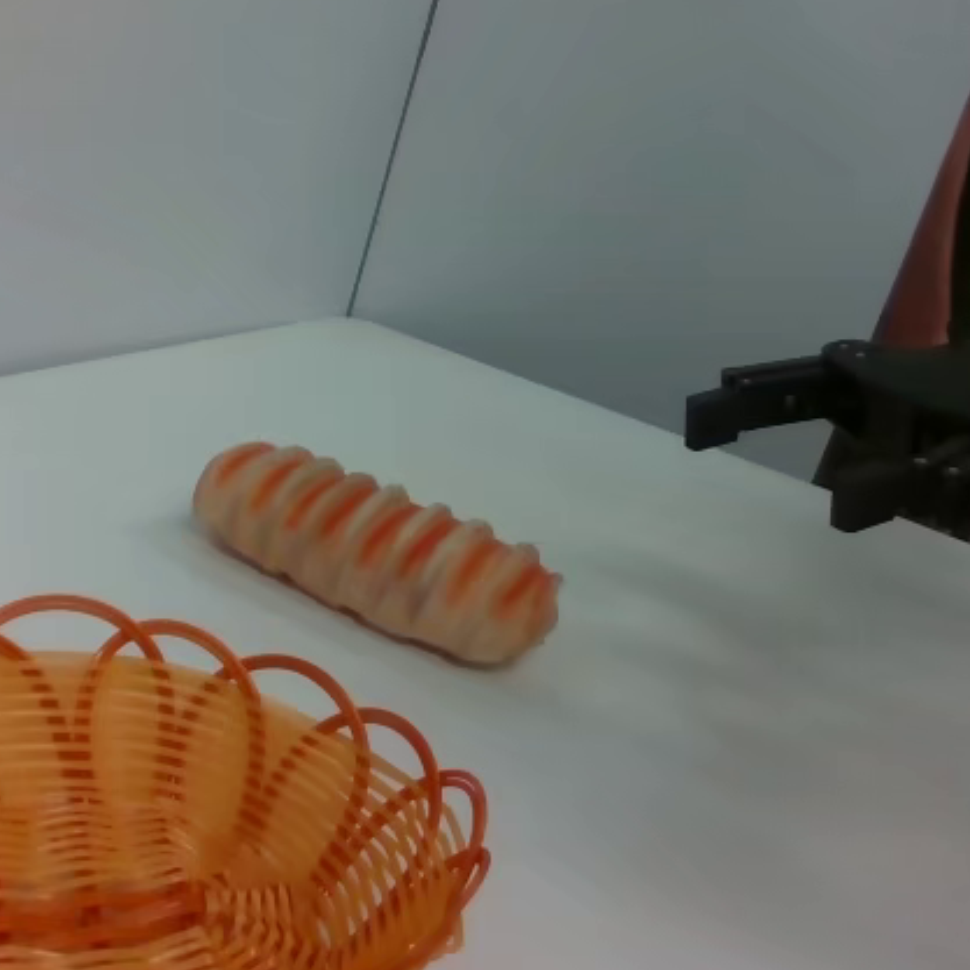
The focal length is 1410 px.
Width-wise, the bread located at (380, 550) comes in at 0.05 m.
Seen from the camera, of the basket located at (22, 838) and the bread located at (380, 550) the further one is the bread.
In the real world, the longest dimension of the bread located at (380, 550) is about 0.14 m.
